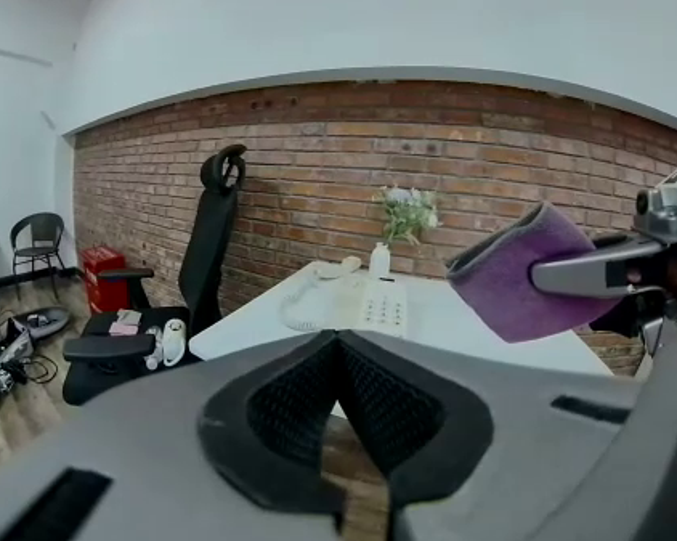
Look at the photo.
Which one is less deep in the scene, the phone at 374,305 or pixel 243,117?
That's the phone at 374,305.
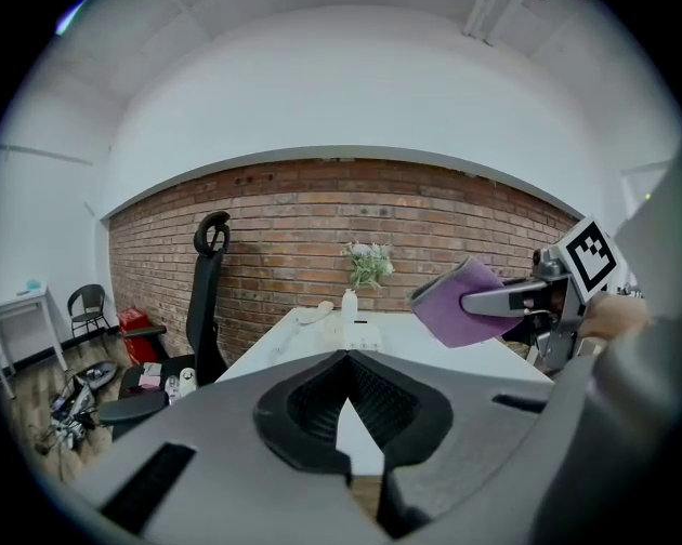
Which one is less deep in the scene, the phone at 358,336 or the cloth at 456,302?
That's the cloth.
